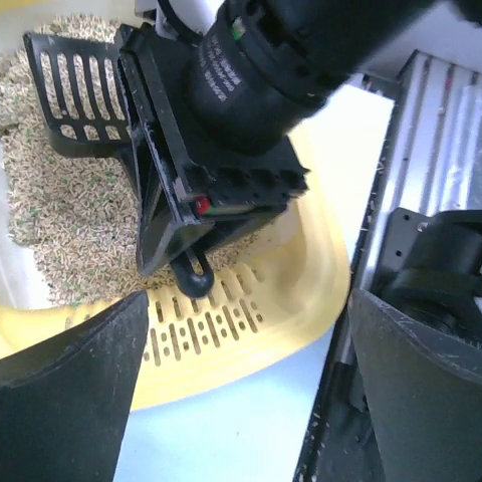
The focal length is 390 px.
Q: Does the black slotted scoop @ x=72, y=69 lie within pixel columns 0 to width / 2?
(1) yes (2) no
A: (1) yes
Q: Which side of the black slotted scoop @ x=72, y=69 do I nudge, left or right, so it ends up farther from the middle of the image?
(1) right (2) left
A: (1) right
